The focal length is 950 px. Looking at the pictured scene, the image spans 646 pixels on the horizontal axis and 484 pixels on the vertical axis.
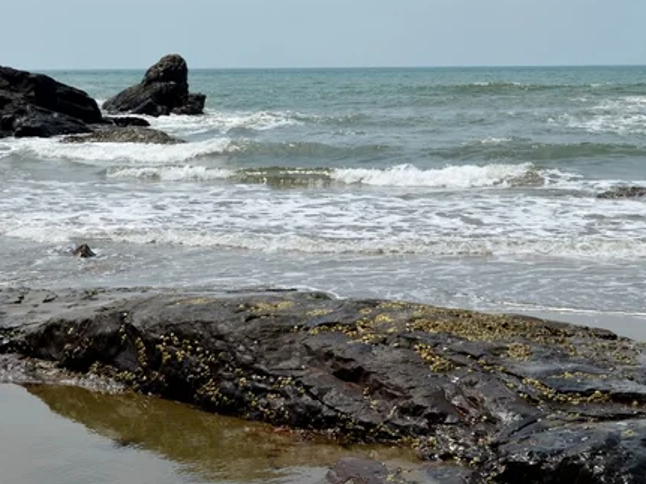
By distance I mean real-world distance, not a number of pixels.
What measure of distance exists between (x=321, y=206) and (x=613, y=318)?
8534mm

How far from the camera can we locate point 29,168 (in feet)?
78.5

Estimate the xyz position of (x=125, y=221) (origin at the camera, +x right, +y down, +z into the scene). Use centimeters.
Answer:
(-314, -33, 1502)

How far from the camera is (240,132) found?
120 feet

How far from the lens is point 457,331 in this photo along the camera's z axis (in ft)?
20.5

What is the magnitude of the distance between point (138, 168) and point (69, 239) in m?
10.4

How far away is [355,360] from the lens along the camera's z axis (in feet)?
19.4

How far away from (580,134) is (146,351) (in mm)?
27405

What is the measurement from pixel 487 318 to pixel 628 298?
3.58 meters

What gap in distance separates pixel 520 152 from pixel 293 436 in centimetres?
2210

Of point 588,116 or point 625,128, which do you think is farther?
point 588,116

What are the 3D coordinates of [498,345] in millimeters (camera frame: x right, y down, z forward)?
(1100, 649, 6051)

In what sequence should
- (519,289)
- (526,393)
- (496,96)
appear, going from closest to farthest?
(526,393) < (519,289) < (496,96)

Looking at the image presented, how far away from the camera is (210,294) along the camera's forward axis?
7.40m

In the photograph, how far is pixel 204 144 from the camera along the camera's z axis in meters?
29.1

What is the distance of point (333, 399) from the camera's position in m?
5.76

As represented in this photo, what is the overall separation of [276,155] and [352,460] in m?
23.9

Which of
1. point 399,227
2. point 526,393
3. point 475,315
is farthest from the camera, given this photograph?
point 399,227

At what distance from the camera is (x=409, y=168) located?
23274 mm

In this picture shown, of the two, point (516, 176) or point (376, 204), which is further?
point (516, 176)

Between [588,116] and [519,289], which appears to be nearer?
[519,289]

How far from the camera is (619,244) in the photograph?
1253cm

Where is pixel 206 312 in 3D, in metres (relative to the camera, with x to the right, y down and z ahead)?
(-0.82, 0.50, 6.67)
